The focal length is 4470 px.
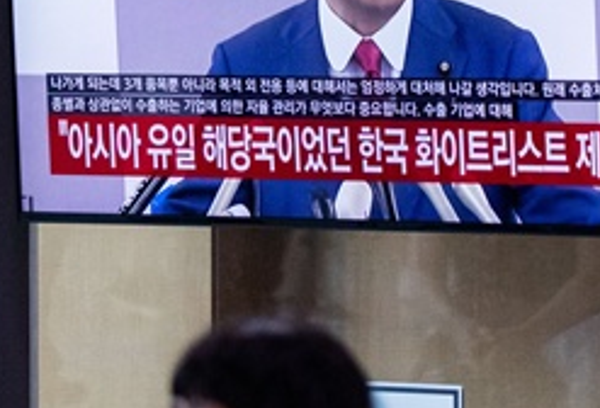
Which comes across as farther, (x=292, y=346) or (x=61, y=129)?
(x=61, y=129)

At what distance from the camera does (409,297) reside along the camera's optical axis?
10312mm

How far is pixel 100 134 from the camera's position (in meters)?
9.89

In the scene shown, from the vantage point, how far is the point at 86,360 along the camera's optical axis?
1066 centimetres

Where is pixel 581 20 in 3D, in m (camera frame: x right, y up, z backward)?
(0.58, 0.38, -9.22)

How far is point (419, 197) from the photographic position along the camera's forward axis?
9.50 m

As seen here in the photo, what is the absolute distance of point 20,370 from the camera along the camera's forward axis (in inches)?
406

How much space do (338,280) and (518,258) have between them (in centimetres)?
48

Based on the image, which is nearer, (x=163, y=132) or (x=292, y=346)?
(x=292, y=346)

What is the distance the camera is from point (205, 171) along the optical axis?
977 centimetres

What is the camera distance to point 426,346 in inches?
404

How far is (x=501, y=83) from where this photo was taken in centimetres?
934

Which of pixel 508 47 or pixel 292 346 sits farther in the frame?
pixel 508 47

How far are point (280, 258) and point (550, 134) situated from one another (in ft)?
4.36

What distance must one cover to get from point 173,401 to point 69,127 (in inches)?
203

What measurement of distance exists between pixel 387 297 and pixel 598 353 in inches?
22.2

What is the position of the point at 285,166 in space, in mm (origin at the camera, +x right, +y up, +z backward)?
(-31, 81, -9640)

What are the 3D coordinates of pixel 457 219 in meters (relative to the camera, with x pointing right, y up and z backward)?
(0.33, -0.03, -9.46)

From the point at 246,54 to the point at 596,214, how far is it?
0.88 metres

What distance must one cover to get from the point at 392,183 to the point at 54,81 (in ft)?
2.84

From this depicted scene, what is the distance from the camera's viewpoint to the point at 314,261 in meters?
10.4
